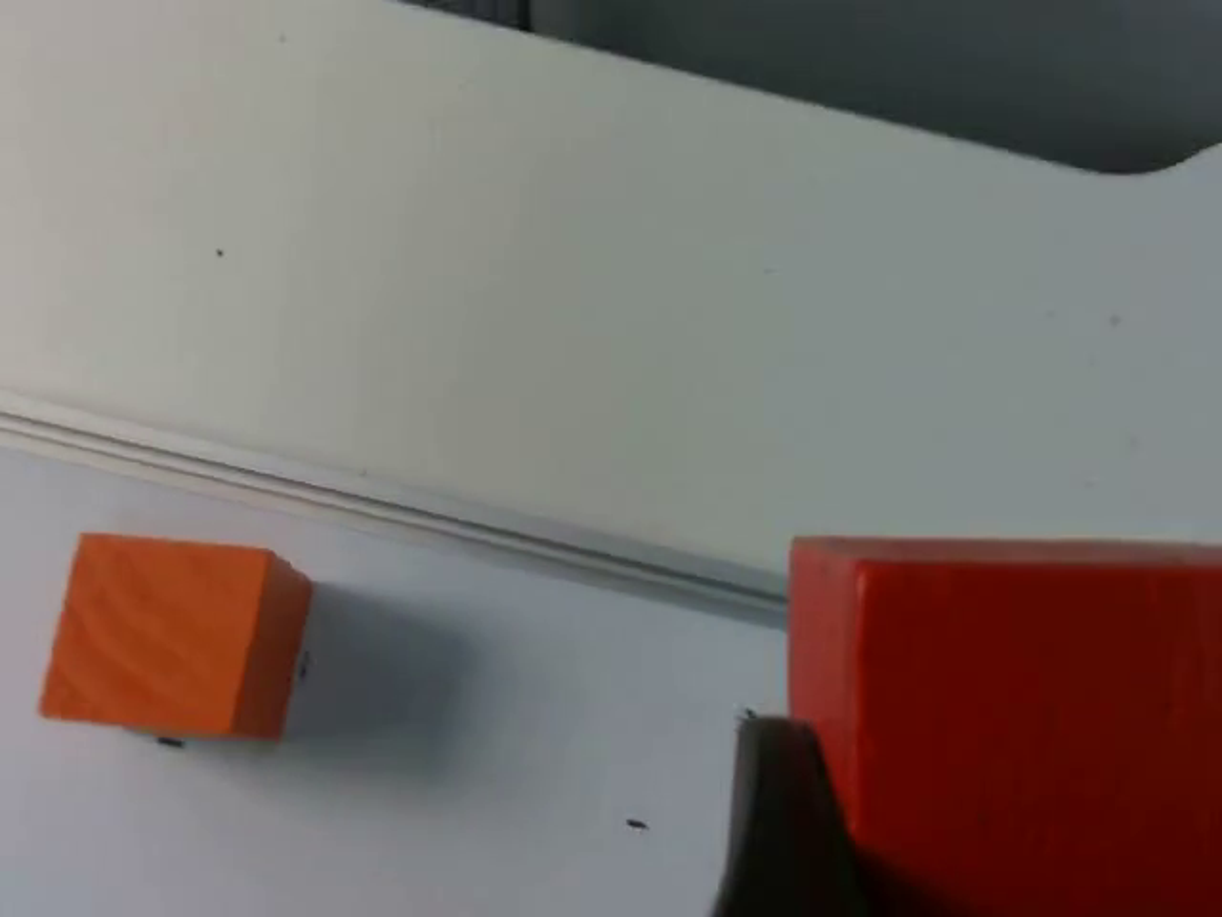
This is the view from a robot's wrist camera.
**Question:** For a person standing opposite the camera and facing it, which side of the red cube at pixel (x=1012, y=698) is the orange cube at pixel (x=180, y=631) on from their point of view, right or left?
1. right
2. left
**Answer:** 1

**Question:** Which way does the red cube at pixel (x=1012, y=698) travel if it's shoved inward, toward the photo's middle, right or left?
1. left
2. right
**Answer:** 1

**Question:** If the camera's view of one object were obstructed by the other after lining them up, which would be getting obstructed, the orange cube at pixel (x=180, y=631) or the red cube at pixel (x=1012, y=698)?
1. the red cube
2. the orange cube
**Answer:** 2

